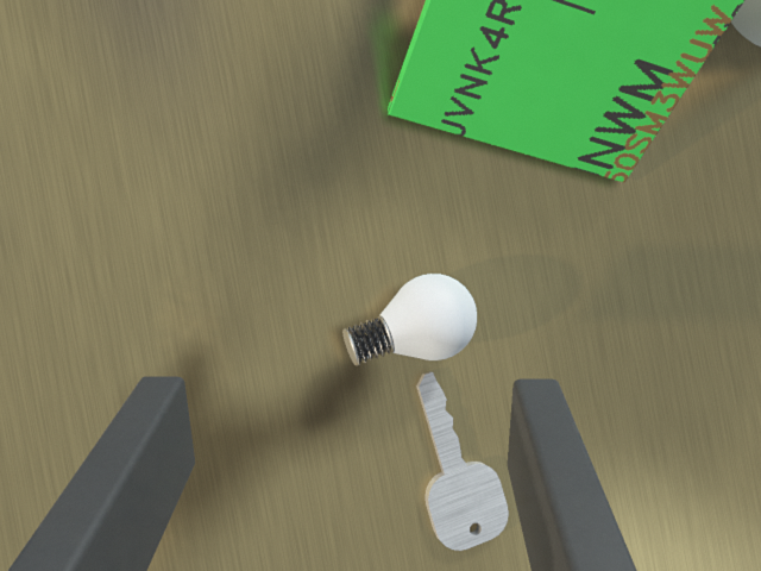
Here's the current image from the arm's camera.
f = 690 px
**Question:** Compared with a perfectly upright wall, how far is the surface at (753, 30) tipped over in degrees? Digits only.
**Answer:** 6

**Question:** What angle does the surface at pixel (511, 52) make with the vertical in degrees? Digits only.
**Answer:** 44

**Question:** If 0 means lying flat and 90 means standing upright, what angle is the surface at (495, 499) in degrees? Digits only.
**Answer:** 0

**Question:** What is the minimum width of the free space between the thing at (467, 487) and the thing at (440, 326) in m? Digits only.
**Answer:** 0.007

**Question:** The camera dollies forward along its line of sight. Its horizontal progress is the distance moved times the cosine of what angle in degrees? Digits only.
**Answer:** 77

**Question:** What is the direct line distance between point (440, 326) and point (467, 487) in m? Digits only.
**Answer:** 0.058

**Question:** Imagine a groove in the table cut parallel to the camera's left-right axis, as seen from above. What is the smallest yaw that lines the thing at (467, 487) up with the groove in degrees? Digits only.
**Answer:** 73

